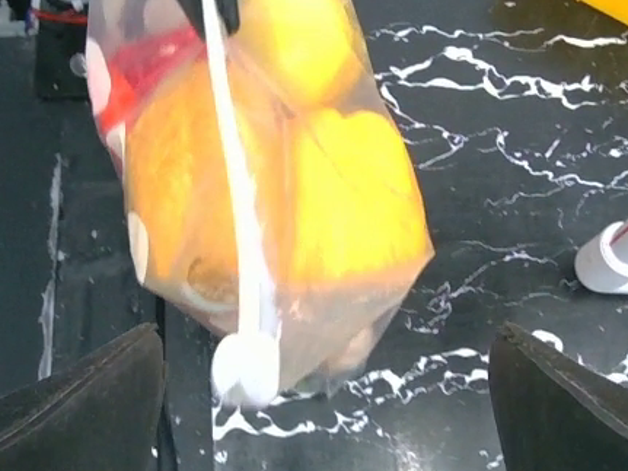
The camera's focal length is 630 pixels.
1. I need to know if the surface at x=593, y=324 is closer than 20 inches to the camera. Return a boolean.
true
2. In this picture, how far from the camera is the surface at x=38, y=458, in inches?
3.3 inches
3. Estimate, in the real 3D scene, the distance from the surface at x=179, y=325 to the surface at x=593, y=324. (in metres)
0.259 metres
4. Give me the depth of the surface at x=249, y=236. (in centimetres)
15.8 centimetres
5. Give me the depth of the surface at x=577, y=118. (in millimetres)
444 millimetres
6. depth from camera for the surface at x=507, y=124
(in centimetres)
44.1 centimetres
